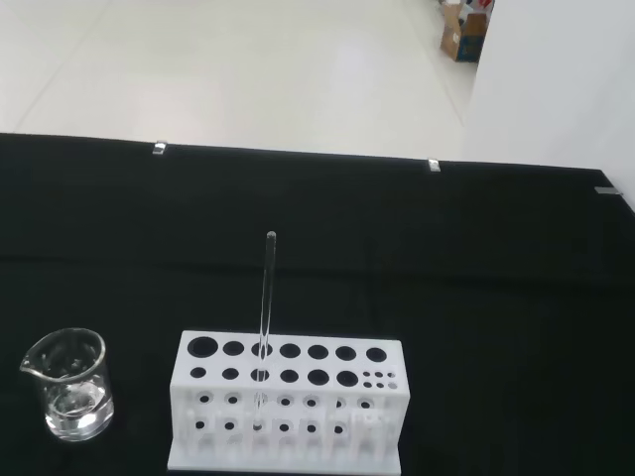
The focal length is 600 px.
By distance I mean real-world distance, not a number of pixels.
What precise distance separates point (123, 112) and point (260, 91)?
658mm

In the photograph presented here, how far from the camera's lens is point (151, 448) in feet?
2.01

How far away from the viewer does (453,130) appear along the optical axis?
9.357 feet

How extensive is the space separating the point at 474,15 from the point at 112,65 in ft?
6.48

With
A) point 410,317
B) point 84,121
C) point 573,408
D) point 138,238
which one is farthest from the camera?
point 84,121

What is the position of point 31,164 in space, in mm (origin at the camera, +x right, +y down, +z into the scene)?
(-471, -121, 997)

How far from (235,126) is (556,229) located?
191.0 centimetres

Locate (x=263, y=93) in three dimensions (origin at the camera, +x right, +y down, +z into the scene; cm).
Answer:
(-27.6, -70.4, 294.5)

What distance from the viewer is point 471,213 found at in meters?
1.00

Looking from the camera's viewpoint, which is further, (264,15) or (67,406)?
(264,15)

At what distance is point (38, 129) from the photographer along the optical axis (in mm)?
2491

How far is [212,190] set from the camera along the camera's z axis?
986 mm

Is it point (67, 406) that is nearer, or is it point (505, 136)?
point (67, 406)

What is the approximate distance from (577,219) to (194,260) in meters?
0.63

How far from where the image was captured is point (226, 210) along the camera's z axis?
94.5cm

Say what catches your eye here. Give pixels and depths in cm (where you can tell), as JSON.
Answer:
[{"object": "white plastic test tube rack", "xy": [287, 406], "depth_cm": 59.8}, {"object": "thin clear glass rod", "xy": [264, 318]}]

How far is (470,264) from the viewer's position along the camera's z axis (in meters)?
0.90

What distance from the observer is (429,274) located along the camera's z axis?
0.87 metres
